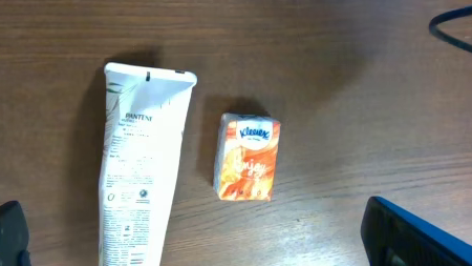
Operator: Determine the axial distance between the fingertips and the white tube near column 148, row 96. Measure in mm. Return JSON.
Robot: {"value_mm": 170}
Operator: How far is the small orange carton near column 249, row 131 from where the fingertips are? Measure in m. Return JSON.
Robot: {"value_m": 0.209}
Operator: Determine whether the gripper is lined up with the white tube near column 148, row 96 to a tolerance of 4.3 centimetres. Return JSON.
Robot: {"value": false}
